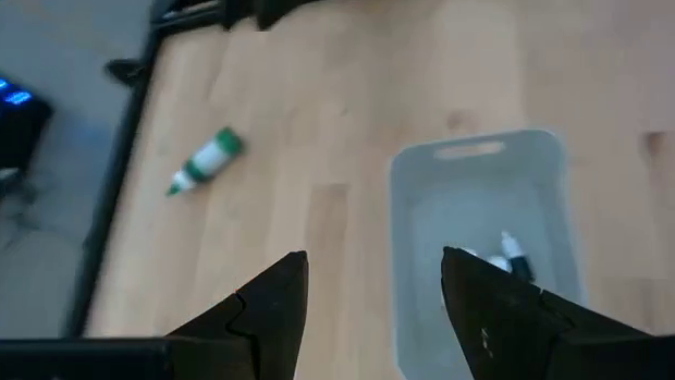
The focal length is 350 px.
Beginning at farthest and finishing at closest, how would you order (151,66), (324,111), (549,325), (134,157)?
(151,66)
(134,157)
(324,111)
(549,325)

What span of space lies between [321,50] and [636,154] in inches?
14.43

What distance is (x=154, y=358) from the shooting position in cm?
3.5

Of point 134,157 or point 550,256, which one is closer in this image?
point 550,256

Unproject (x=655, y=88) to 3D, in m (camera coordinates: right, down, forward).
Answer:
(0.297, -0.094, 0.325)

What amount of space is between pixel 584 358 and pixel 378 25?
47.0 centimetres

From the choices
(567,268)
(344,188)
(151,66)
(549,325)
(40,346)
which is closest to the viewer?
(40,346)

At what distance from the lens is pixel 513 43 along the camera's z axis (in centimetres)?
38.7

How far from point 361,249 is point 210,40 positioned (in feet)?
1.371

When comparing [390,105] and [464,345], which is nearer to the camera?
[464,345]

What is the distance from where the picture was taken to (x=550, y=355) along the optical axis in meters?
0.058

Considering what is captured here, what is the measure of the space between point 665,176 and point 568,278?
0.400 feet

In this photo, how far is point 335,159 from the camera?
41.3cm

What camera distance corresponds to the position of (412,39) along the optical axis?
0.432m

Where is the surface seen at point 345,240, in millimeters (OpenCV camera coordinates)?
(9, 54, 378)

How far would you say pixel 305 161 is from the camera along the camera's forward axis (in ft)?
1.398

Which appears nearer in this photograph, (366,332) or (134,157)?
(366,332)

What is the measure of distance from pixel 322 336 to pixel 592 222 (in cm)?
27.3

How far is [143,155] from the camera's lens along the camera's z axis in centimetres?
52.4

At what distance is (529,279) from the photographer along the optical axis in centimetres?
29.6

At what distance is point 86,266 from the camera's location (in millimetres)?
475

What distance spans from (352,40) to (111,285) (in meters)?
0.453

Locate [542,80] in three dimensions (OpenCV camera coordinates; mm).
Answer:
(212, -114, 362)
